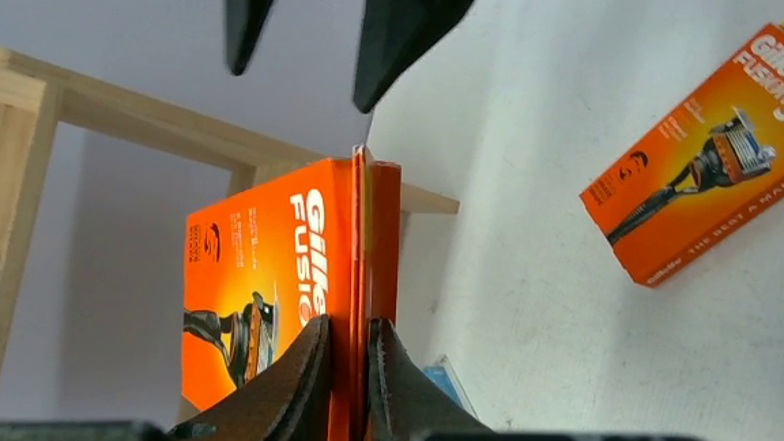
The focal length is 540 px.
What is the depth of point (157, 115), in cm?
45.1
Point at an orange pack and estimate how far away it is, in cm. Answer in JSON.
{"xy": [728, 151], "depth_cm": 36.9}
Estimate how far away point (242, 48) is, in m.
0.229
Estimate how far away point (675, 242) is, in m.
0.386
